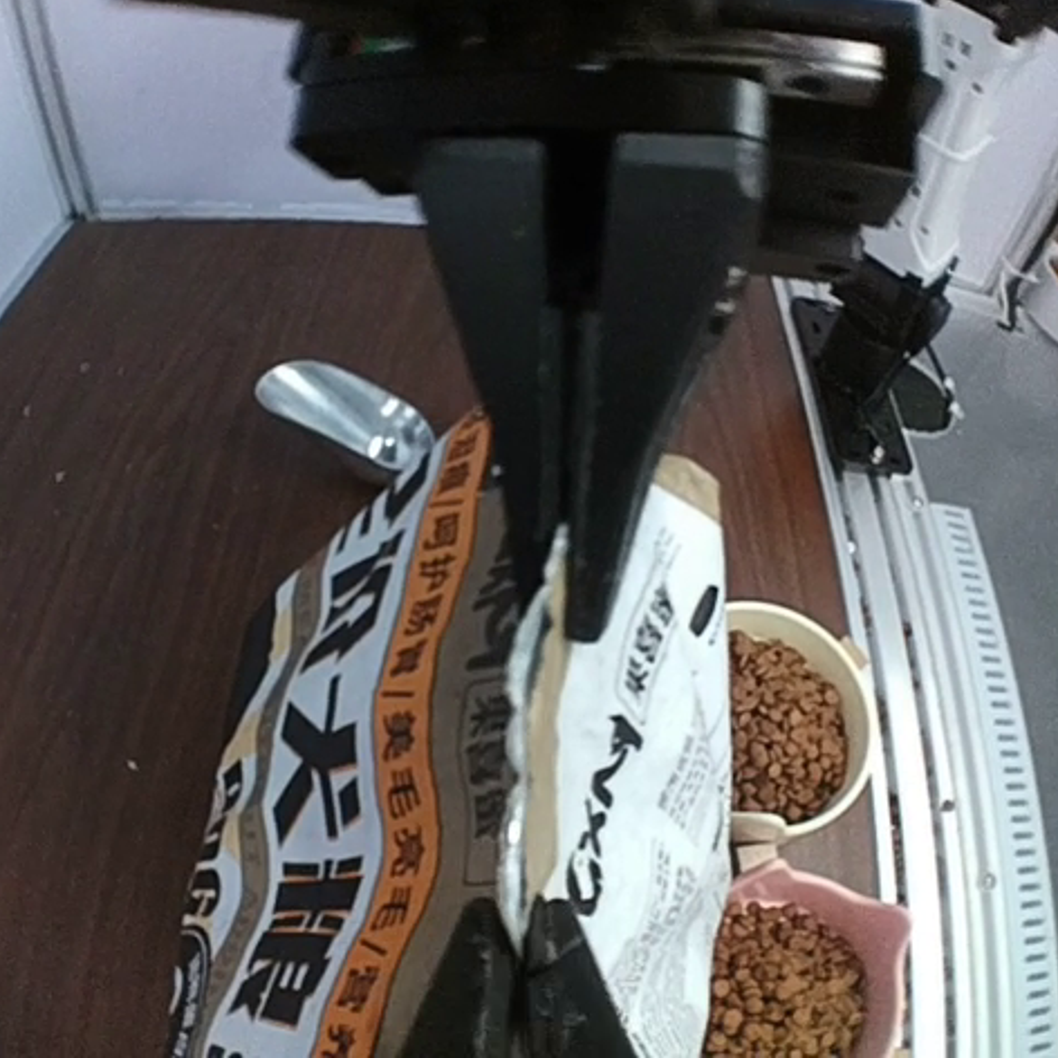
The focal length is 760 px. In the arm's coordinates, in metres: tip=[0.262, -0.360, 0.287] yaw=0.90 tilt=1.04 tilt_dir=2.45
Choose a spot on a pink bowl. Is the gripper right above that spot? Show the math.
Pink bowl: pixel (877, 929)
Spot straight below the gripper: (488, 991)
Gap right in the image: about 0.177 m
Gap up in the image: about 0.014 m
Image right, in the arm's axes = (cos(yaw), sin(yaw)) = (cos(0.90), sin(0.90)) = (0.622, 0.783)
Image up, in the arm's axes = (-sin(yaw), cos(yaw)) = (-0.783, 0.622)
Move = gap right * image right + gap up * image up = 0.177 * (0.622, 0.783) + 0.014 * (-0.783, 0.622) = (0.099, 0.147) m
New position = tip + move = (0.262, -0.360) + (0.099, 0.147) = (0.361, -0.213) m
Distance to move = sqrt(0.099^2 + 0.147^2) = 0.177 m
Lined up (within 0.02 m)? 0.177 >= 0.02, so no
